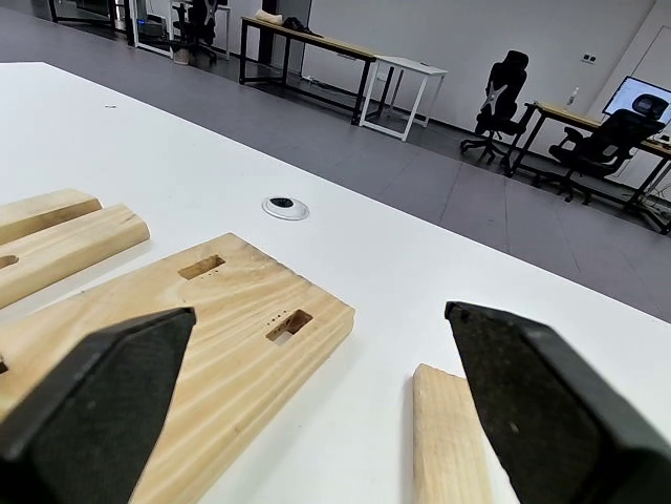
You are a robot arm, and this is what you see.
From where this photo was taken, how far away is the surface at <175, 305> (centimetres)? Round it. 19 centimetres
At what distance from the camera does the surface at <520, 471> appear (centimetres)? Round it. 7 centimetres
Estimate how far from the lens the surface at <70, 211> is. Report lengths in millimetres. 261 millimetres
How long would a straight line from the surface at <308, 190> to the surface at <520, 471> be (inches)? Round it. 15 inches
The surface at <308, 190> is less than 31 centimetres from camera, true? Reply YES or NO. NO
